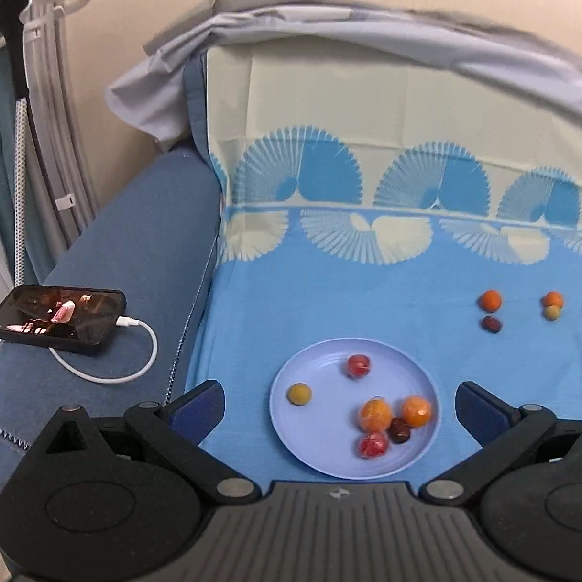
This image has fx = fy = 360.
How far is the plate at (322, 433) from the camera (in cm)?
41.7
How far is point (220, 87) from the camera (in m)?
0.585
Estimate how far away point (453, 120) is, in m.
0.658
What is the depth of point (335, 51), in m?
0.571
